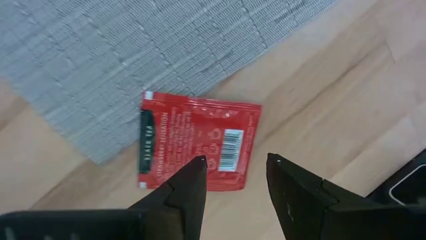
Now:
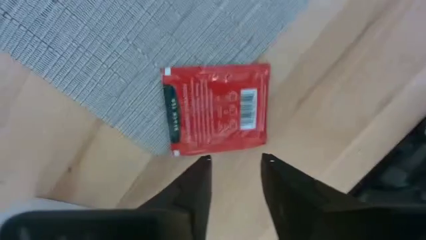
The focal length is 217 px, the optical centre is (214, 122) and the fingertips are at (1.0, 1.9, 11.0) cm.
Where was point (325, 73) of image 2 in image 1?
[301, 110]
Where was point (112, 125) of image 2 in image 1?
[41, 113]
